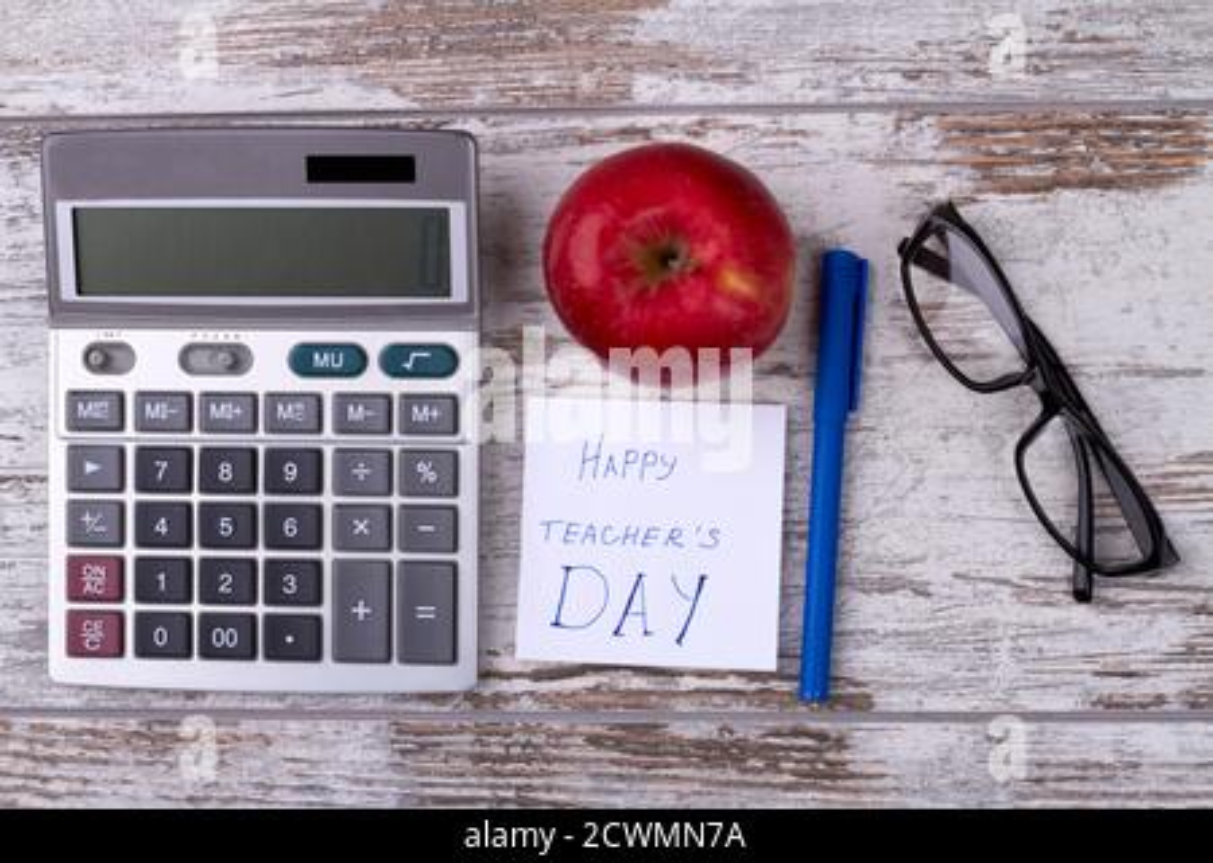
Grasp planning: width of the calculator @ x=265, y=411, in centimeters? Leave out the unit.
13.9
Width across the red apple @ x=669, y=254, please. (Unit: centimeters) Leave out the unit.
7.6
I need the width of the white note paper @ x=650, y=532. (Unit: centimeters) Leave out the unit.
8.6
